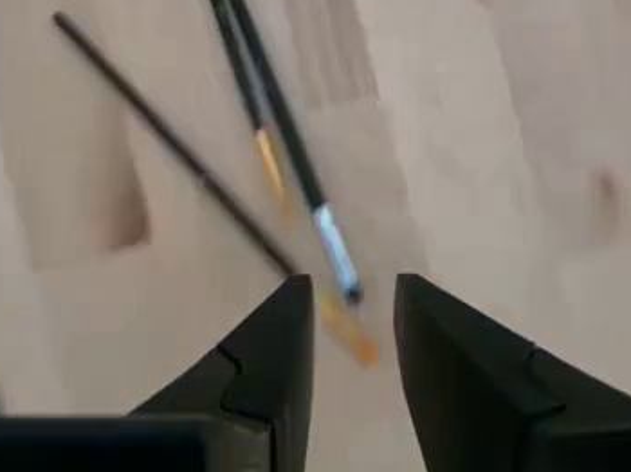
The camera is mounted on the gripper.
Operator: how far is the little at (336, 249) in front of gripper along the direction its pointing
Answer in cm. Format: JSON
Robot: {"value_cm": 10.1}
